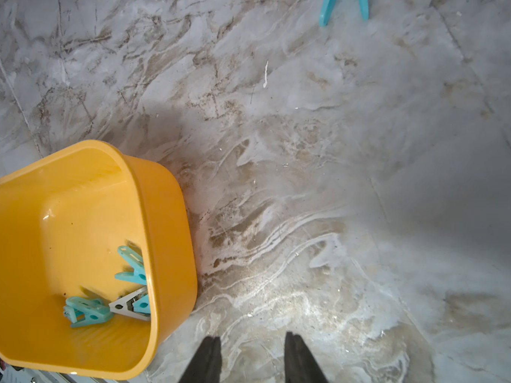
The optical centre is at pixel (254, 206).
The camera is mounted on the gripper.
<question>The teal clothespin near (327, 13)'s position minus the fingertip position, in camera axes x right, y down, z forward, units of inches: what is it?</question>
<answer>(1.9, -6.7, 2.9)</answer>
